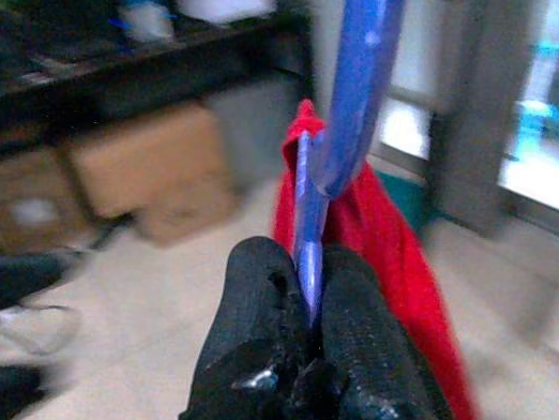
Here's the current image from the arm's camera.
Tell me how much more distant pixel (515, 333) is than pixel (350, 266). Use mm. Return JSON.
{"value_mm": 877}

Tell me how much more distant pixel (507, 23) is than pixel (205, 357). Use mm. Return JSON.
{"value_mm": 866}

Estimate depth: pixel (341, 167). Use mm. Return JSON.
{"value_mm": 68}

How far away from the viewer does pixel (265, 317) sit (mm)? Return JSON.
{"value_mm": 65}

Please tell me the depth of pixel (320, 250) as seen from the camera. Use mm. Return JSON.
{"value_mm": 81}

